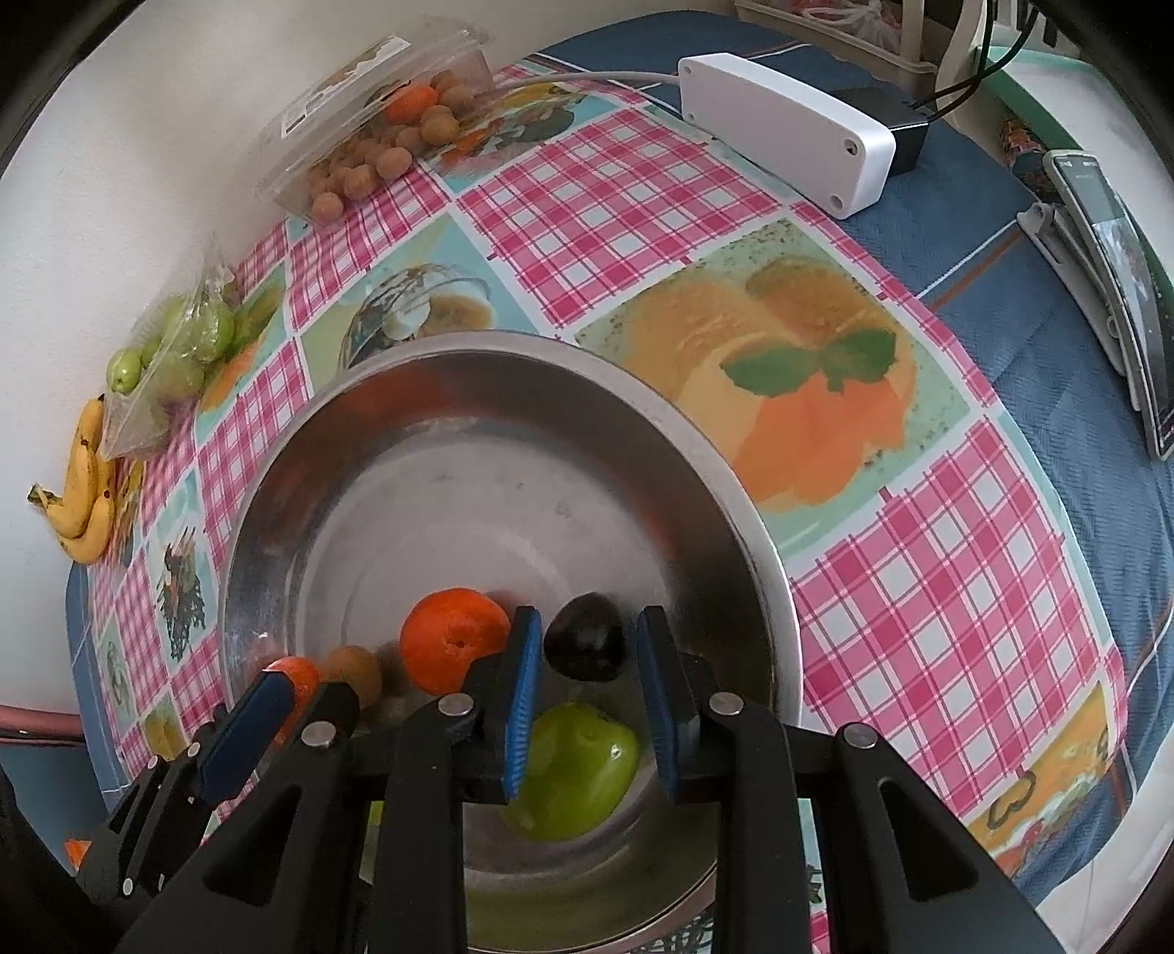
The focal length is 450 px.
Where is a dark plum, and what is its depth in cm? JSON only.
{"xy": [585, 637], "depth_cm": 12.3}
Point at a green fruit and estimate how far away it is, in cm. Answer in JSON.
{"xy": [577, 770], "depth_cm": 10.9}
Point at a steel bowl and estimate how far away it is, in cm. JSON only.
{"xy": [734, 483], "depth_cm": 11.3}
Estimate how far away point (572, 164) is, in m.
0.194
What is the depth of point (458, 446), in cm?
17.1
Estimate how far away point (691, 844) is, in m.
0.106
